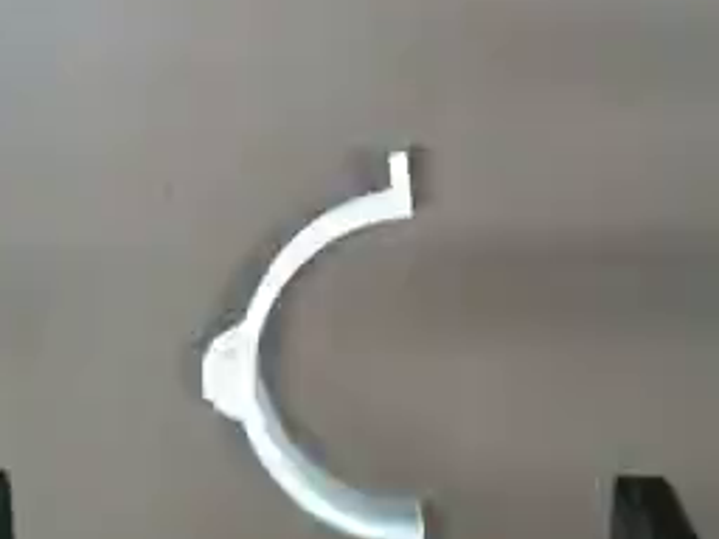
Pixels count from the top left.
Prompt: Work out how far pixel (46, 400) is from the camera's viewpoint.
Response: 38.2 cm

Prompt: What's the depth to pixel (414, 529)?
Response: 38.8 cm

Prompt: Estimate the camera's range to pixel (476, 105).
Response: 35.6 cm

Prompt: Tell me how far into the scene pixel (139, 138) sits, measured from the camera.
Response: 36.1 cm

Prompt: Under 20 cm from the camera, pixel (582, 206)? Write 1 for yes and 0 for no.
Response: 0

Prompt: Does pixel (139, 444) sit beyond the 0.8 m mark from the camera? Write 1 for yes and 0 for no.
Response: 0

